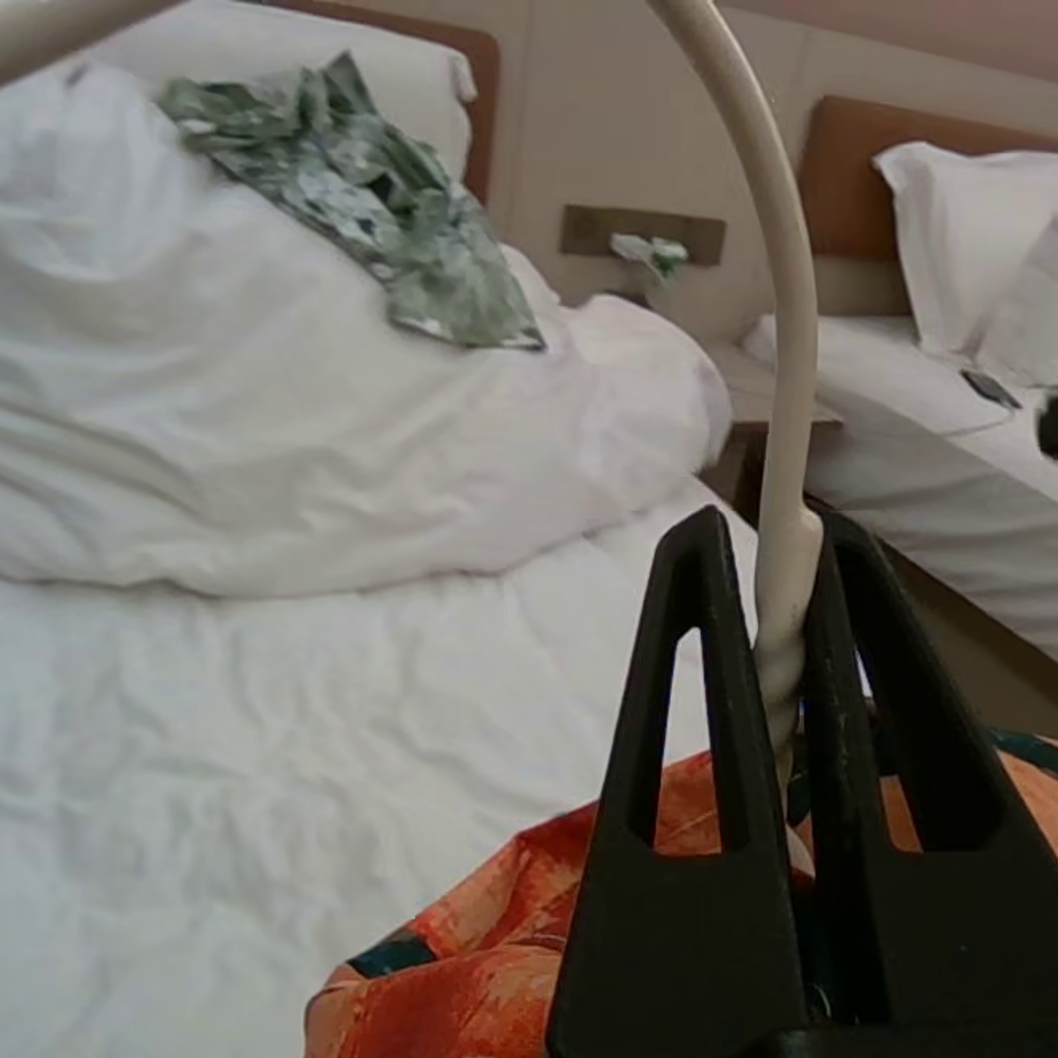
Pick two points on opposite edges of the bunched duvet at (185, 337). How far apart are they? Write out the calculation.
Physical size ≈ 36.2 cm
Endpoints: (165, 582), (201, 159)
Size in pixels = √((201 - 165)² + (582 - 159)²) = 425 px
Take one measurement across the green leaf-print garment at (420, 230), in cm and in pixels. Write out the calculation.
Physical size ≈ 35.3 cm
Endpoints: (245, 81), (542, 334)
Size in pixels = √((542 - 245)² + (334 - 81)²) = 390 px
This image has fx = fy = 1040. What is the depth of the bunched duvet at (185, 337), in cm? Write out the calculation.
Distance = focal length × physical size / size in pixels = 1040 × 36.2 / 425 = 88.6 cm
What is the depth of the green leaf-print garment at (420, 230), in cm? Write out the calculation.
Distance = focal length × physical size / size in pixels = 1040 × 35.3 / 390 = 94.1 cm
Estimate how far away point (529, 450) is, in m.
0.987
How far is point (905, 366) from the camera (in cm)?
192.7
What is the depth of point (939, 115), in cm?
212.4
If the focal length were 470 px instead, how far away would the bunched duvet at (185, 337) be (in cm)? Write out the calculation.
Distance = focal length × physical size / size in pixels = 470 × 36.2 / 425 = 40.0 cm
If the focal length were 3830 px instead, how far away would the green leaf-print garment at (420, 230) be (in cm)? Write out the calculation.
Distance = focal length × physical size / size in pixels = 3830 × 35.3 / 390 = 346.7 cm
